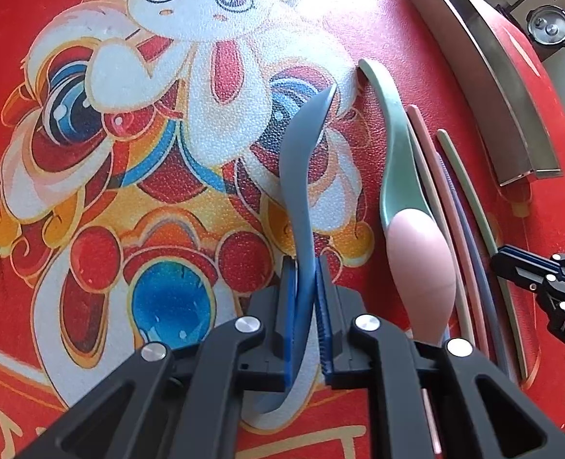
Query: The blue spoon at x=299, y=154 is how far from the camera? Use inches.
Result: 4.8 in.
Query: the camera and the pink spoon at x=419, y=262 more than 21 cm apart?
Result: No.
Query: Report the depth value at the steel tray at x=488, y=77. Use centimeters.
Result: 18.5 cm.
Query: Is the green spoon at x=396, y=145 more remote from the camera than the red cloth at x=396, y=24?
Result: No.
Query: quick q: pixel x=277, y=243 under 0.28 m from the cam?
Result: Yes.
